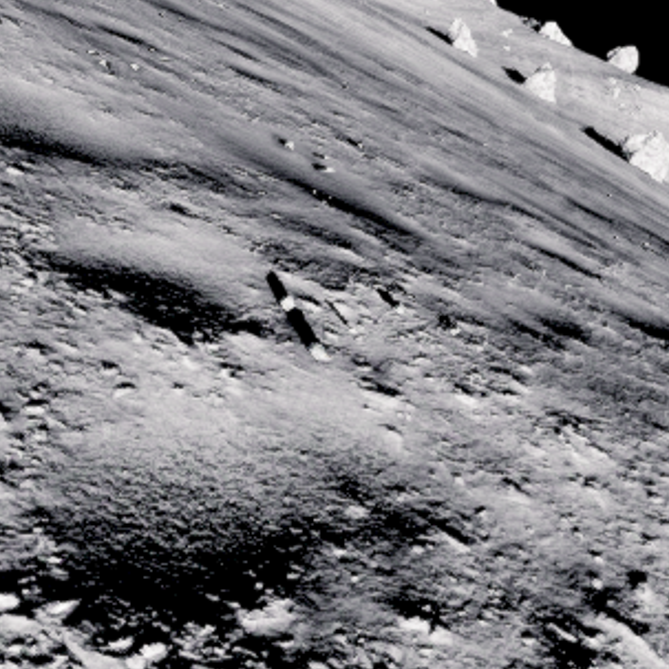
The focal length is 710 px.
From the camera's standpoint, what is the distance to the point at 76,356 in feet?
6.01

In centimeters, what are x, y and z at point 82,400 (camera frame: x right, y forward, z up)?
(-60, 170, -15)

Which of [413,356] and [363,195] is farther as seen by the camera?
[363,195]

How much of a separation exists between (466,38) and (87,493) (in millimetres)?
58212

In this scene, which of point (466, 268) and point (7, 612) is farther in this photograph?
point (466, 268)

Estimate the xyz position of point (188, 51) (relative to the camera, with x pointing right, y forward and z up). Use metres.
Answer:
(-1.28, 6.10, 2.50)

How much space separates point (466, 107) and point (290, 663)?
14.6 metres

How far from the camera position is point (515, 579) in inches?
69.6

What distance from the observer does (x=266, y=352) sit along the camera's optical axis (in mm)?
2214

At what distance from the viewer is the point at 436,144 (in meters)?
7.88

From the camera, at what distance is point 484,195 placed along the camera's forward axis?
6471mm

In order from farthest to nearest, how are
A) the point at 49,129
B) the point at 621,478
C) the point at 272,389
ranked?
the point at 49,129, the point at 621,478, the point at 272,389

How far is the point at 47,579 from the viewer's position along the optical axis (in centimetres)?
127

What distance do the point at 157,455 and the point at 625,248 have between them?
726 centimetres

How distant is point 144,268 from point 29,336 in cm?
60

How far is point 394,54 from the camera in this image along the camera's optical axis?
19.0 m

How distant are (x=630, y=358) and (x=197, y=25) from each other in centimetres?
610

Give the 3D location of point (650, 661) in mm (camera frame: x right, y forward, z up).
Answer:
(747, 1711, -767)

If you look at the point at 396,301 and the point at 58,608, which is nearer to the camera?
the point at 58,608

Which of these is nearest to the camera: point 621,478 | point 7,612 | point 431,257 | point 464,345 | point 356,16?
point 7,612

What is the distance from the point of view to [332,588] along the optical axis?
1514mm

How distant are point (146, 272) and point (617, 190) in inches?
579

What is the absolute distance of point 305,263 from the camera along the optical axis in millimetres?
2917
